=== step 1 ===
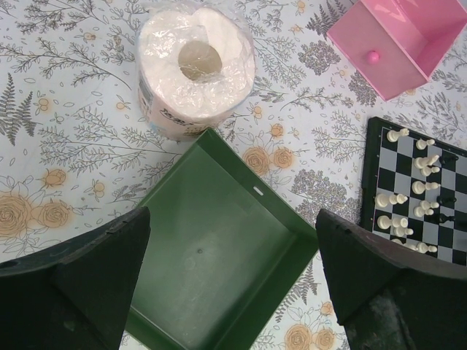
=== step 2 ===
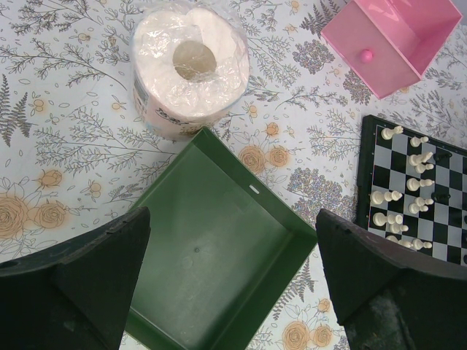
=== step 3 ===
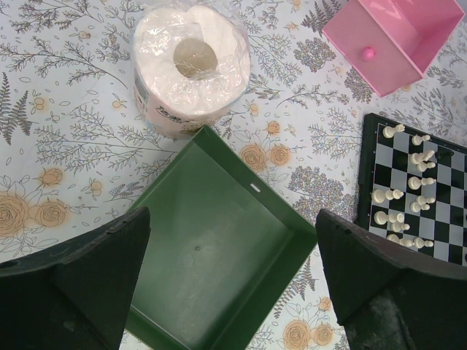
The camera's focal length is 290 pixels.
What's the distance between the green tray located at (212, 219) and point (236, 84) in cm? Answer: 16.4 centimetres
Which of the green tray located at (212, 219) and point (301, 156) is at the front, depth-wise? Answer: the green tray located at (212, 219)
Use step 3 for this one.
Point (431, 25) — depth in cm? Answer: 48.2 centimetres
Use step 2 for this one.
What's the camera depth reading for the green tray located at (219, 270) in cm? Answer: 34.4 centimetres
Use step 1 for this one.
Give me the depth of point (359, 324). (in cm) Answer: 9.6 centimetres
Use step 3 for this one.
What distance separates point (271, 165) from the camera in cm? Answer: 38.5 centimetres
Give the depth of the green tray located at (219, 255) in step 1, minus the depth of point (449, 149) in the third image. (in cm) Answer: -13.5 centimetres
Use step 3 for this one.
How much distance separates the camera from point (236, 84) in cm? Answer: 26.1 centimetres
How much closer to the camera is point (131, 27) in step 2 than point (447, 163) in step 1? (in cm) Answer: 11.7 centimetres
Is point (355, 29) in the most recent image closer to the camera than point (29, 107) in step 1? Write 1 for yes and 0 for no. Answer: 0
